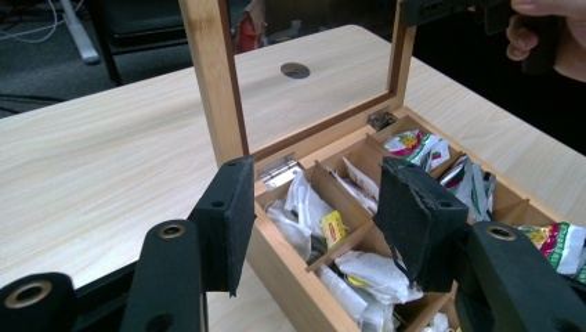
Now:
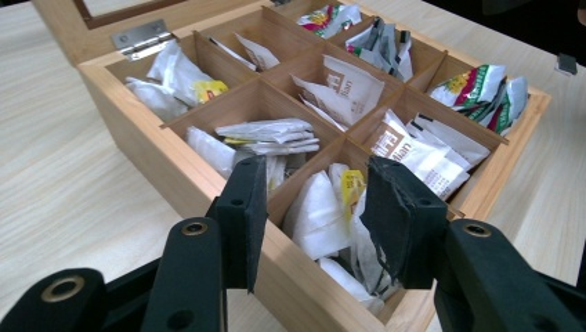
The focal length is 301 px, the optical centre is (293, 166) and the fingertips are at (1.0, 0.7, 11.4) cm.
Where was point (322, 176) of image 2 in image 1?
out of view
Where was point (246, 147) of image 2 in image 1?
[369, 291]
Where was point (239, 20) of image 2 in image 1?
[349, 148]
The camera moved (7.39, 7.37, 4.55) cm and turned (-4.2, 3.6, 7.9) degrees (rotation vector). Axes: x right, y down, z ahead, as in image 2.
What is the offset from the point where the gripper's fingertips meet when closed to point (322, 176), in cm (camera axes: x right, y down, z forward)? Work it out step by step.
Match in image 1: out of view, so can't triangulate
Depth by eye: about 15.6 cm
Right of the camera = (x - centre x) * depth / focal length = (322 - 293) * 15.6 / 301 = 1.5 cm
Down from the camera = (y - centre y) * depth / focal length = (176 - 166) * 15.6 / 301 = 0.5 cm
From the fingertips = (right, down, depth) - fingertips = (1.5, 0.5, 15.6) - (1.0, 0.7, 11.4) = (0.5, -0.2, 4.2) cm
If I closed now, would that point be between the fingertips? no
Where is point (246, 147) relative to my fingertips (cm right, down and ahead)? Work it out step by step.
Match in image 1: (369, 291)
Lens distortion: small
With the camera's turn undone = (369, 291) rotated by (4.2, -3.6, -7.9) degrees = (362, 255)
Disparity in x = 362 - 246 = 116 px
Pixels from centre = 362 - 293 = 69 px
Depth = (focal length * move right - pixels from centre * move ahead) / disparity = (301 * 7.39 - 69 * 4.55) / 116 = (2224.39 - 313.95) / 116 = 1910.44 / 116 = 16.5 cm
Right of the camera = (x - centre x) * depth / focal length = (246 - 293) * 16.5 / 301 = -2.6 cm
Down from the camera = (y - centre y) * depth / focal length = (147 - 166) * 16.5 / 301 = -1.0 cm
From the fingertips = (right, down, depth) - fingertips = (-2.6, -1.0, 16.5) - (1.0, 0.7, 11.4) = (-3.6, -1.7, 5.1) cm
If I closed now, would that point be between the fingertips? no
